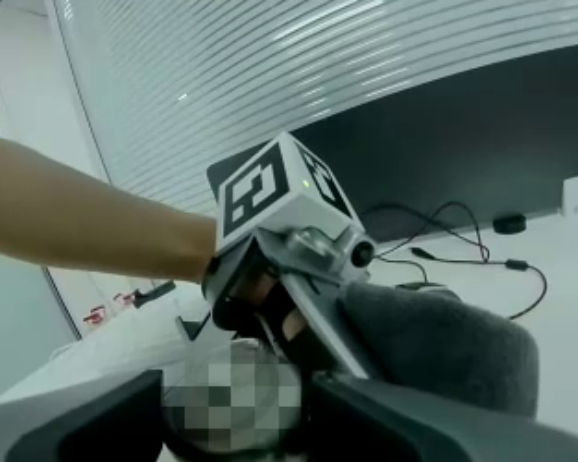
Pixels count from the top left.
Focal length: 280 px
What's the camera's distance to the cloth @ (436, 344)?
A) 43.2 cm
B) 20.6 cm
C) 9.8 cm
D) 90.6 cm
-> C)
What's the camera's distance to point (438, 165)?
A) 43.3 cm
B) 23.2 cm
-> A)
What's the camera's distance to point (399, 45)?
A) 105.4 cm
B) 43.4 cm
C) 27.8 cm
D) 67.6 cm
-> B)
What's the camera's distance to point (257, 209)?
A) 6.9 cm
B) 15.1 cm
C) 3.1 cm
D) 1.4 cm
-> B)
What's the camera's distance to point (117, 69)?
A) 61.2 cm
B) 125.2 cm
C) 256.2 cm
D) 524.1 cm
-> A)
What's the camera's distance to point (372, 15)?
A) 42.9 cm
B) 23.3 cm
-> A)
